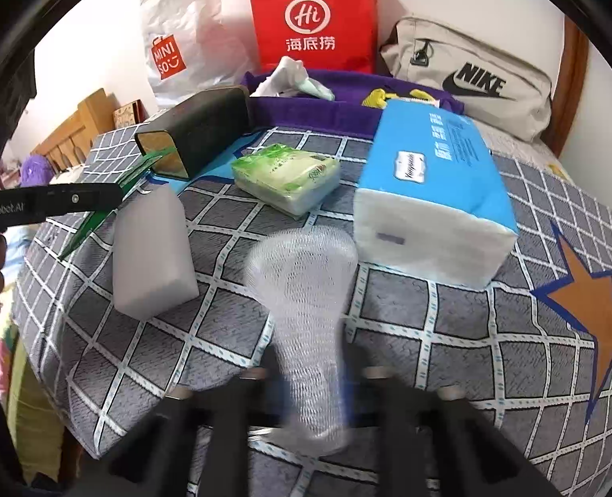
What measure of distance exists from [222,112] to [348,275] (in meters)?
0.219

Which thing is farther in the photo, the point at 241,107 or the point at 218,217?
the point at 241,107

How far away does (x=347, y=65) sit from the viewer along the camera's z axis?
36.3 cm

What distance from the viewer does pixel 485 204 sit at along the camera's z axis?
0.094 meters

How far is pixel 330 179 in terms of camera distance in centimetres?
17.7

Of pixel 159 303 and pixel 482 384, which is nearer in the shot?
pixel 482 384

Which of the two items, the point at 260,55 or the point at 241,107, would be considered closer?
the point at 241,107

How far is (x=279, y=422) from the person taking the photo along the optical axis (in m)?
0.070

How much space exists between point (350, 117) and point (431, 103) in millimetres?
114

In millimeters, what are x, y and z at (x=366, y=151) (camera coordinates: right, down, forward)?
(59, -98, 228)

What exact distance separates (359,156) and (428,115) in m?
0.082

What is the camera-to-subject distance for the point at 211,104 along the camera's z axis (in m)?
0.210

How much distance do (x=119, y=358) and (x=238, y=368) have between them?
0.089m

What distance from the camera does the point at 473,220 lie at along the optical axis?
0.305 ft

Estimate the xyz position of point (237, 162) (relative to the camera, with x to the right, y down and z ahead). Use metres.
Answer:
(-0.056, -0.071, 0.189)

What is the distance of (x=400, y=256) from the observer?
129 mm

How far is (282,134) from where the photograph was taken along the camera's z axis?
257 millimetres

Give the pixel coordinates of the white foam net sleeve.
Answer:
[306, 311]
